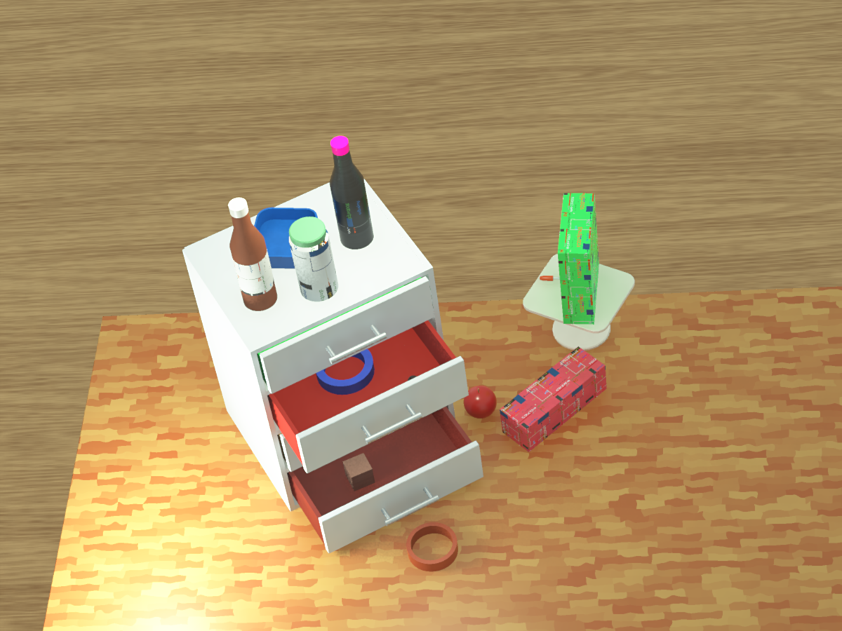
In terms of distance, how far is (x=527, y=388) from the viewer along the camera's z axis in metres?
3.886

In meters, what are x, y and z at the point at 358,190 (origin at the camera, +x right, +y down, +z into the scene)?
(-0.107, -0.214, 3.542)

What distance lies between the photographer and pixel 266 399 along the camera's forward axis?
3.604 meters

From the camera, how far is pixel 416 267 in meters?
3.595

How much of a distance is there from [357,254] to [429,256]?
162.8cm

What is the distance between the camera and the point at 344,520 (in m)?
3.709

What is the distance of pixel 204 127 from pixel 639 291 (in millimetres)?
1341

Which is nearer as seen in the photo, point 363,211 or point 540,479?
point 363,211

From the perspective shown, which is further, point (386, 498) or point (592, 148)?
point (592, 148)

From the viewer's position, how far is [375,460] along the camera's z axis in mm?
3882

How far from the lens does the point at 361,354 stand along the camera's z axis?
12.259 ft

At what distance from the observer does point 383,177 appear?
546.4cm

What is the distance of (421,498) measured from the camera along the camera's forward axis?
3779mm

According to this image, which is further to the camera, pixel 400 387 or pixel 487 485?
pixel 487 485

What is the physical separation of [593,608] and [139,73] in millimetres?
2748

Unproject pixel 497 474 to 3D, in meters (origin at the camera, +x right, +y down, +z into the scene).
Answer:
(0.142, 0.294, 3.846)

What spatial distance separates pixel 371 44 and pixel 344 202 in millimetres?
2343
